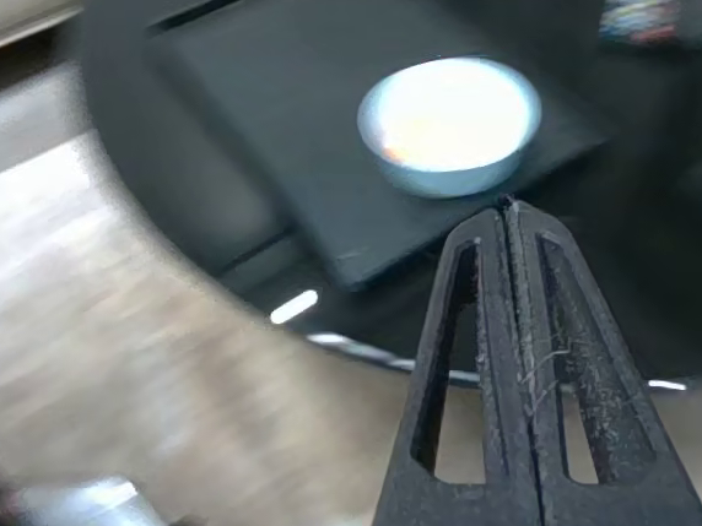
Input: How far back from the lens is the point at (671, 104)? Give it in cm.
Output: 66.5cm.
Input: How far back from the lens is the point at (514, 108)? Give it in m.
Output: 0.607m.
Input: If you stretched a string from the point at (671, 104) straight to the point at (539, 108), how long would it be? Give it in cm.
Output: 11.9cm.
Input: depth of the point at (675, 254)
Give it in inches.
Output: 22.6in.
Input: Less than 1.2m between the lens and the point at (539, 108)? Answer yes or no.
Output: Yes.
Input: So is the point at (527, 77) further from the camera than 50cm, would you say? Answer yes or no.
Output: Yes.
